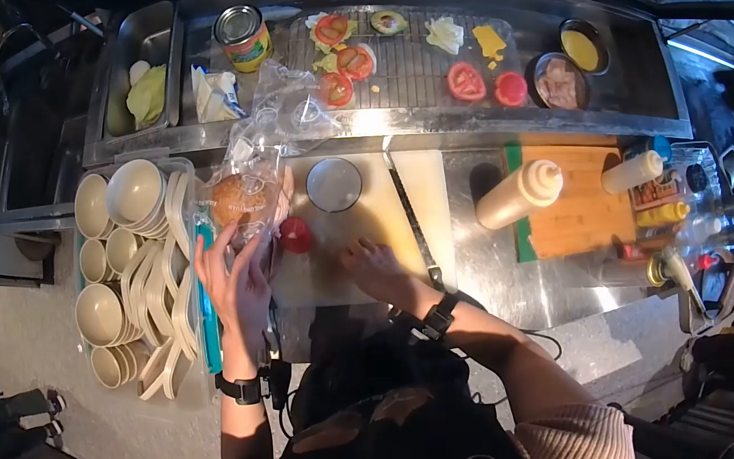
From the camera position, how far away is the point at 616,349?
4.305 feet

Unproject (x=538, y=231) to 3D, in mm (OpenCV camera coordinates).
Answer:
(336, 9, 623)

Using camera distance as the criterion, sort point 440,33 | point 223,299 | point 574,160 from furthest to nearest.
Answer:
point 574,160, point 440,33, point 223,299

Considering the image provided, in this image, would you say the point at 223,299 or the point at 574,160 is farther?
the point at 574,160

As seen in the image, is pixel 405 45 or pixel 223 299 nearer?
pixel 223 299

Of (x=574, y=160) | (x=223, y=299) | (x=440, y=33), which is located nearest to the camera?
(x=223, y=299)

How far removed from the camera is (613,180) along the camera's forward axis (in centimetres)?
64.2

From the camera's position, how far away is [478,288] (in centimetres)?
62.2

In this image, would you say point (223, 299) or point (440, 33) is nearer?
point (223, 299)

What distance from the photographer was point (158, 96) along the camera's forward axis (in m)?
0.555

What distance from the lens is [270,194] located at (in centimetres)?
53.5

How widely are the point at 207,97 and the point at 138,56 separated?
0.280 metres

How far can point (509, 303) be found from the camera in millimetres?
621

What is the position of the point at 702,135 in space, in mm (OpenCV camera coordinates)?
(1103, -284, 702)

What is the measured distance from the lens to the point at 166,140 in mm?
538

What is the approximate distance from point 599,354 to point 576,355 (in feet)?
0.481

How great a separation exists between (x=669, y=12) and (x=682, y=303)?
2.645ft

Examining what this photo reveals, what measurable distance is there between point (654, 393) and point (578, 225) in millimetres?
1594

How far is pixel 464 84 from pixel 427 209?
0.802 ft

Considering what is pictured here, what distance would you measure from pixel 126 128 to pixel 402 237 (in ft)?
2.036

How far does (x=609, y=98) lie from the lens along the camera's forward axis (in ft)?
2.200

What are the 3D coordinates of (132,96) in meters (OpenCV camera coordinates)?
(-0.502, -0.259, 0.562)

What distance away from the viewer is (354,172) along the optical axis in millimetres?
618
